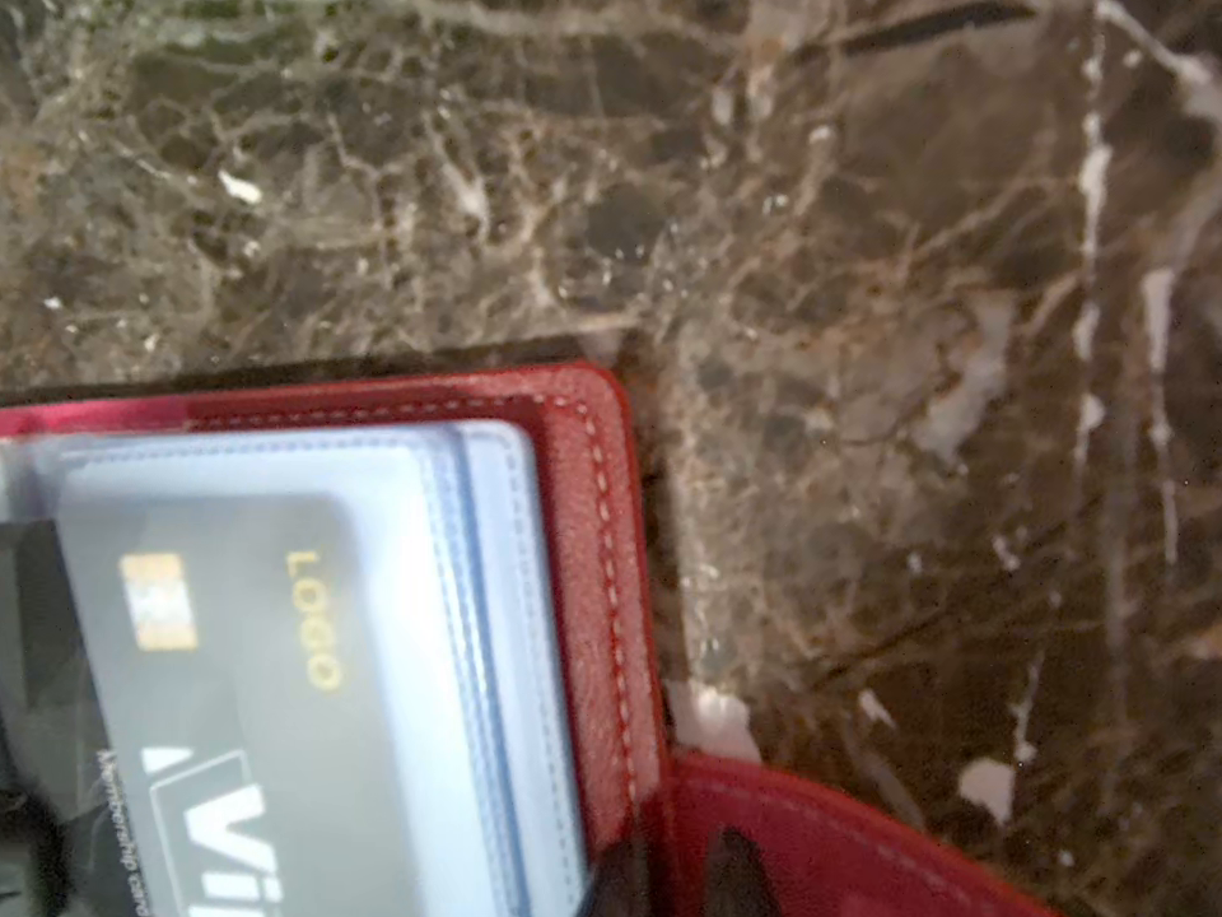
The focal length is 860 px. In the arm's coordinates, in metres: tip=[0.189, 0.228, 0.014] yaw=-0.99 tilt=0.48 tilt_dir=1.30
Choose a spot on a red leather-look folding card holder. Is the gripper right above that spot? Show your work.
Red leather-look folding card holder: pixel (606, 512)
Going straight down, the gripper lands at: (674, 854)
Gap right in the picture ≈ -0.006 m
Gap up in the picture ≈ 0.039 m
Picture right, in the arm's axes = (cos(yaw), sin(yaw)) = (cos(-0.99), sin(-0.99)) = (0.549, -0.836)
Picture up, in the arm's axes = (-sin(yaw), cos(yaw)) = (0.836, 0.549)
Move = gap right × picture right + gap up × picture up = -0.006 × (0.549, -0.836) + 0.039 × (0.836, 0.549) = (0.029, 0.026) m
Goal = tip + move = (0.189, 0.228) + (0.029, 0.026) = (0.218, 0.254) m
Distance to move = √(0.029² + 0.026²) = 0.039 m
Lined up (within 0.02 m)? 0.039 ≥ 0.02, so no
